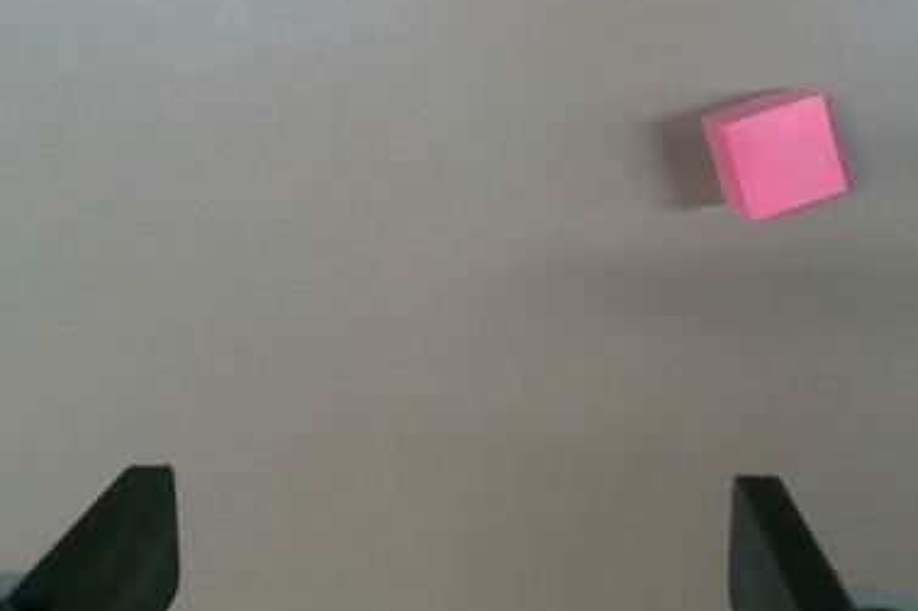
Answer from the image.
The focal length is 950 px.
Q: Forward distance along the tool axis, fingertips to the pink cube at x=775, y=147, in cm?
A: 38 cm
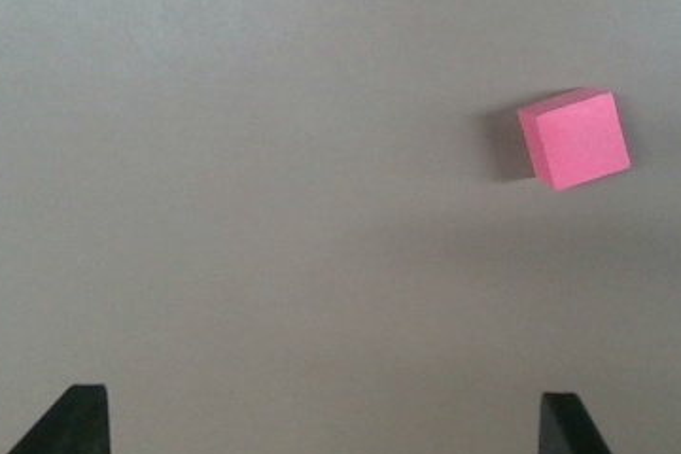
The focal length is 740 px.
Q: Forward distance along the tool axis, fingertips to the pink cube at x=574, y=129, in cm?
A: 38 cm
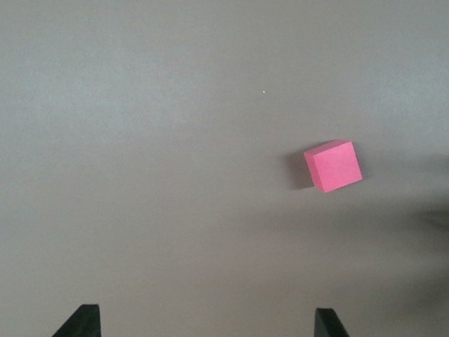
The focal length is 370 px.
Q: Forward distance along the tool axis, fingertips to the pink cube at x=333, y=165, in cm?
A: 37 cm
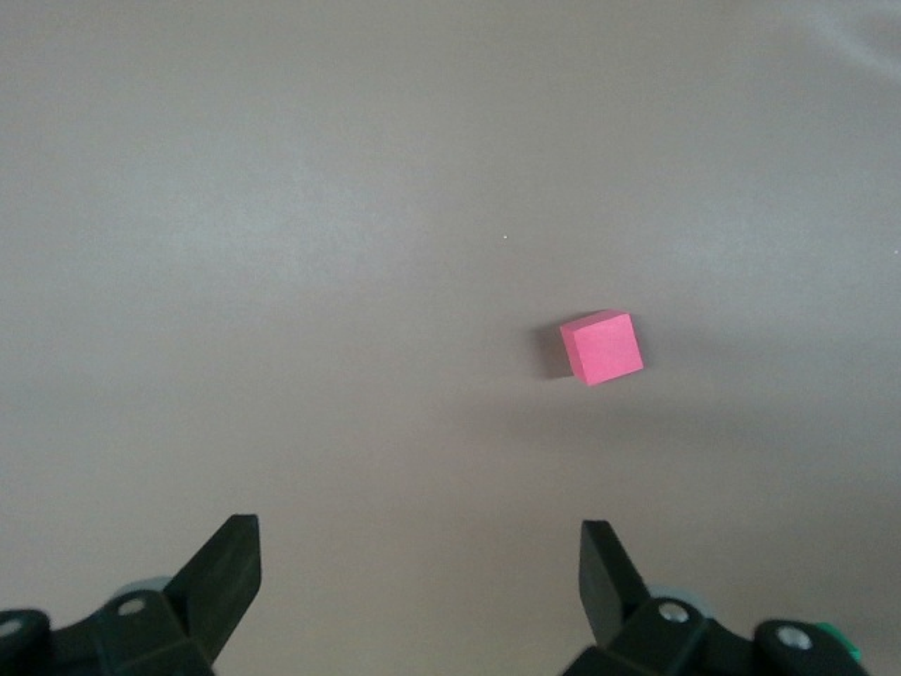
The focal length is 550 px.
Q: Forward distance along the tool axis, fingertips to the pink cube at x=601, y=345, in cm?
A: 39 cm
